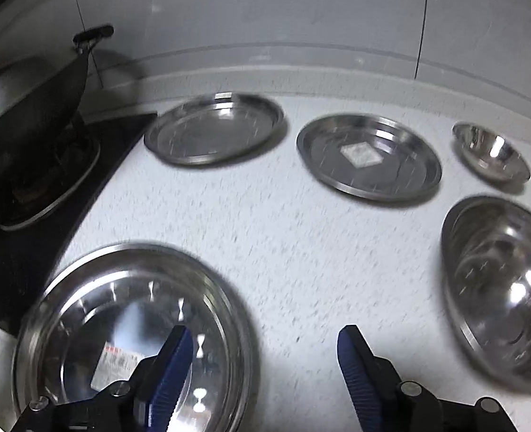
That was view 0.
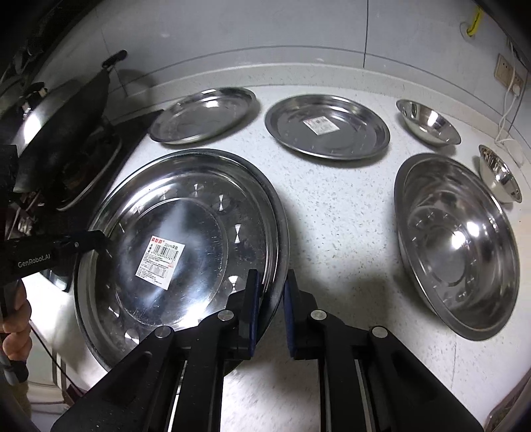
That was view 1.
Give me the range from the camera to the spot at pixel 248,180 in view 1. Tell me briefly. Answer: Roughly 146 mm from the viewpoint.
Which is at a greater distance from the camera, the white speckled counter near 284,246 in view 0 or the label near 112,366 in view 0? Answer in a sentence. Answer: That's the white speckled counter.
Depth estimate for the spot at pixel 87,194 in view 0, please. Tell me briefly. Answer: Close to 321 mm.
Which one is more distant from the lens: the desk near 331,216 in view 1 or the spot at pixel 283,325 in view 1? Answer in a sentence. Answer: The desk near 331,216 in view 1 lies farther out.
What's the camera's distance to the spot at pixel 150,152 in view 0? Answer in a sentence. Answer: I'd estimate 346 mm.
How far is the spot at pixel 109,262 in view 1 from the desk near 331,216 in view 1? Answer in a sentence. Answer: It comes to 211 mm.
